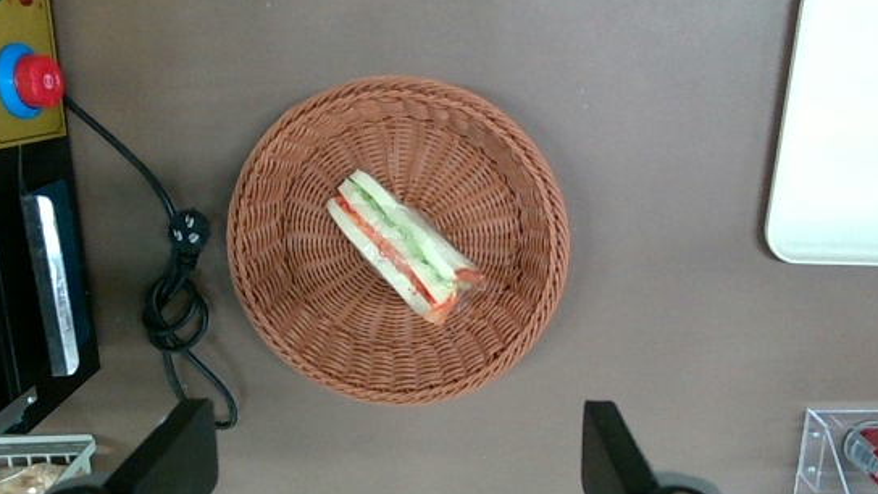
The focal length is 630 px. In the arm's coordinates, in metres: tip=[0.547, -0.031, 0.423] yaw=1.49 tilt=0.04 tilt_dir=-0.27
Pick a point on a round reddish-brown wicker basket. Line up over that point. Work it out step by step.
Round reddish-brown wicker basket: pixel (288, 299)
Spot straight below the gripper: (438, 174)
Gap right in the image ~ -0.140 m
Gap up in the image ~ -0.114 m
Image right, in the arm's axes = (cos(yaw), sin(yaw)) = (cos(1.49), sin(1.49)) = (0.081, 0.997)
Image up, in the arm's axes = (-sin(yaw), cos(yaw)) = (-0.997, 0.081)
Move = gap right * image right + gap up * image up = -0.140 * (0.081, 0.997) + (-0.114) * (-0.997, 0.081) = (0.102, -0.149) m
New position = tip + move = (0.547, -0.031) + (0.102, -0.149) = (0.649, -0.180) m
Length of the move = sqrt(0.102**2 + (-0.149)**2) = 0.181 m
Lined up already (within 0.02 m)? 0.181 >= 0.02, so no
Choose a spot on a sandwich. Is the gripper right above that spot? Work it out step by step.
Sandwich: pixel (402, 246)
Spot straight below the gripper: (438, 174)
Gap right in the image ~ -0.028 m
Gap up in the image ~ -0.044 m
Image right, in the arm's axes = (cos(yaw), sin(yaw)) = (cos(1.49), sin(1.49)) = (0.081, 0.997)
Image up, in the arm's axes = (-sin(yaw), cos(yaw)) = (-0.997, 0.081)
Move = gap right * image right + gap up * image up = -0.028 * (0.081, 0.997) + (-0.044) * (-0.997, 0.081) = (0.042, -0.031) m
New position = tip + move = (0.547, -0.031) + (0.042, -0.031) = (0.589, -0.062) m
Length of the move = sqrt(0.042**2 + (-0.031)**2) = 0.052 m
Lined up (within 0.02 m)? 0.052 >= 0.02, so no
